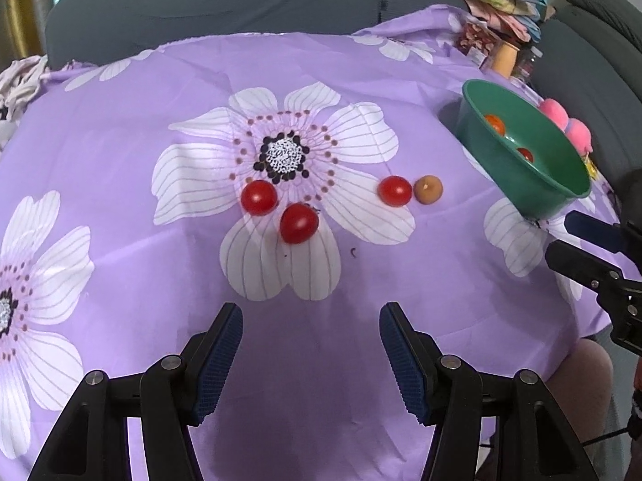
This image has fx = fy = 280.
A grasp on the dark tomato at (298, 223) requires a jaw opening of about 3.0 cm.
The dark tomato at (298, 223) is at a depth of 19.5 cm.
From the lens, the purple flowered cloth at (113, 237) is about 17.9 cm away.
